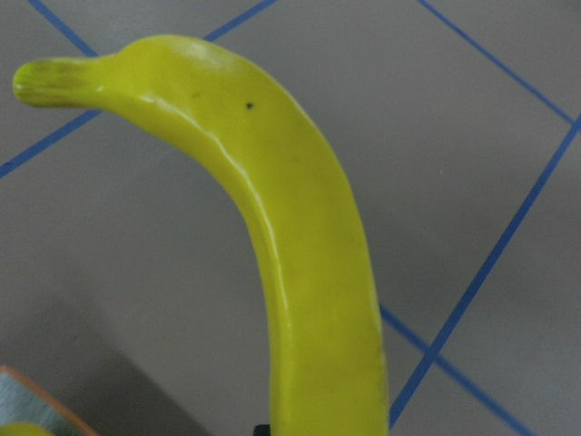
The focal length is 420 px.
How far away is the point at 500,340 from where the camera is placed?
39.8 cm

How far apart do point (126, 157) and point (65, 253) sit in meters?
0.103

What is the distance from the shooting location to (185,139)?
145mm

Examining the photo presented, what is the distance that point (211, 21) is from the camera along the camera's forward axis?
47.5 centimetres

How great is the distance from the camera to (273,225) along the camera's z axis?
0.132 metres

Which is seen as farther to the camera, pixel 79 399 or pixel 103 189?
pixel 103 189

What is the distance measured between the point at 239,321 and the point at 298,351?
0.793 ft

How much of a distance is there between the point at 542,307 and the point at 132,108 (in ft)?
1.402

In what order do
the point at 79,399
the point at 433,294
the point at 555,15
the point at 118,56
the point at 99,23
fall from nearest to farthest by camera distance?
the point at 118,56 → the point at 79,399 → the point at 433,294 → the point at 99,23 → the point at 555,15

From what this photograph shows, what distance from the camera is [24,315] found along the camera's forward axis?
0.333m

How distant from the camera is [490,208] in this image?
1.480ft

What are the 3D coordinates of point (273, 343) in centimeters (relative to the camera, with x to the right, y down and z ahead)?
(-0.5, 4.0, 13.7)

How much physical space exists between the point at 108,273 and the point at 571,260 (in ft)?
1.512

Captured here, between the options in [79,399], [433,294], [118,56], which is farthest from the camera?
[433,294]

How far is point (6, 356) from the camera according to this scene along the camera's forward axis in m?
0.320

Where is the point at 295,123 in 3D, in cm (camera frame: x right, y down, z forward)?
(0.2, -3.2, 14.0)

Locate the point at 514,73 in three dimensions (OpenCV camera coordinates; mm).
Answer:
(285, -187, 535)

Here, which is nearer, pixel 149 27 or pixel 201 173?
pixel 201 173

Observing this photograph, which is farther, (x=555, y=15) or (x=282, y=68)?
(x=555, y=15)

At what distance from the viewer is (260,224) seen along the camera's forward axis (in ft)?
0.441

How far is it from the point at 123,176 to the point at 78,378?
0.575 feet

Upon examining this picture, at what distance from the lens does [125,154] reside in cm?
39.8

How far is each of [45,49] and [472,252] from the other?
0.477 meters
